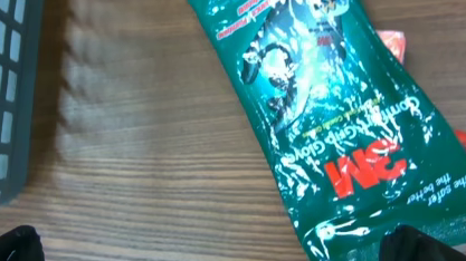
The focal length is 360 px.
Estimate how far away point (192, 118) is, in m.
0.341
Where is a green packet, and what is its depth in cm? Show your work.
Location: (374, 171)
Edges: (267, 160), (406, 72)
Size in the image = sqrt((406 - 267)^2 + (160 - 72)^2) = 165 px
Real size ≈ 12.7 cm
Distance = focal length * real size / size in the image = 360 * 12.7 / 165 = 27.7 cm
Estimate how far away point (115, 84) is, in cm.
35.7
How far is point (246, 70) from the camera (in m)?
0.319
